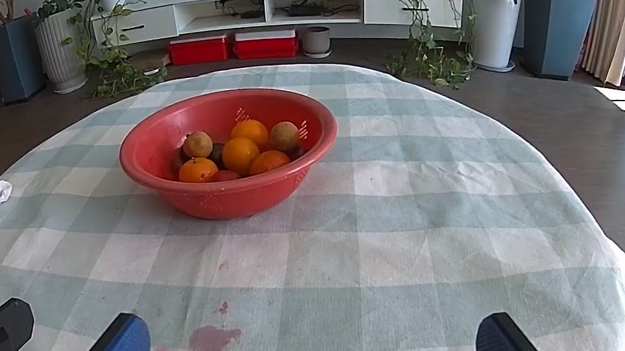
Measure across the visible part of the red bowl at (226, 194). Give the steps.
True size ≈ 17.7 cm
Opposite edges: (122, 169), (335, 140)
Apparent size = sqrt((335 - 122)^2 + (169 - 140)^2) = 215 px
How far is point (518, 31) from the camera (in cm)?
201.2
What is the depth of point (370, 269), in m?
0.286
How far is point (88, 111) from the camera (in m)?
1.786
